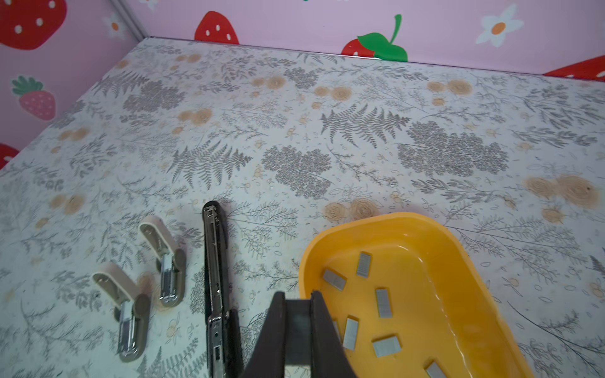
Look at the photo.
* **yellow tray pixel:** (377, 219)
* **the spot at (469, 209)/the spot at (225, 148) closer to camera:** the spot at (469, 209)
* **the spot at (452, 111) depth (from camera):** 37.1 centimetres
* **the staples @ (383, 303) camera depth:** 24.0 centimetres
